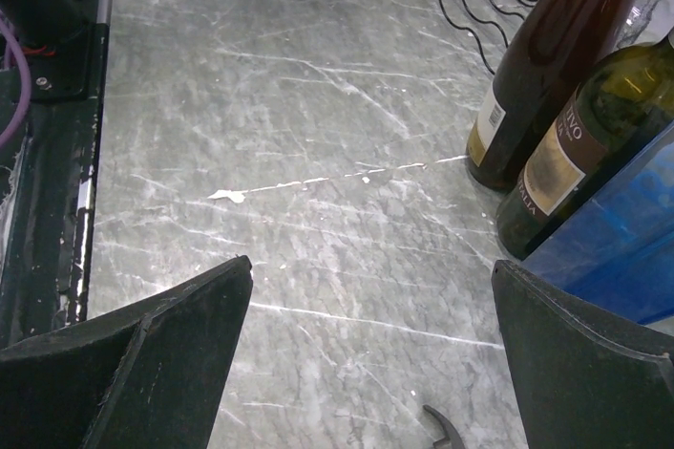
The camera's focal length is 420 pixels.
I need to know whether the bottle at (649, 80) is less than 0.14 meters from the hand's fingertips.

no

